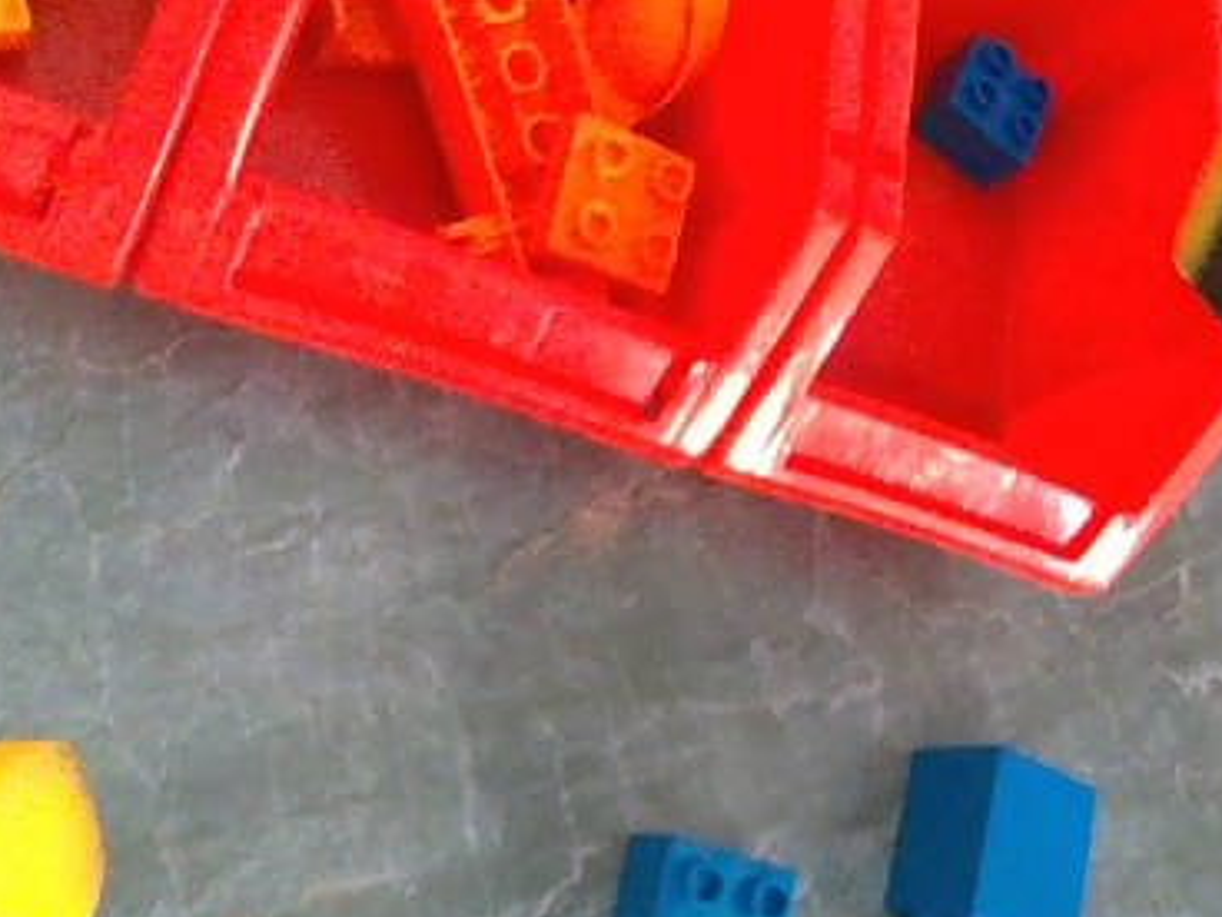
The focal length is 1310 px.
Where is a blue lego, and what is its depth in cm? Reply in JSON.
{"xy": [994, 848], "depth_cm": 29.2}
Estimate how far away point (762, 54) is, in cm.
30.2
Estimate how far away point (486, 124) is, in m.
0.29
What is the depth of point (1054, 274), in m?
0.38
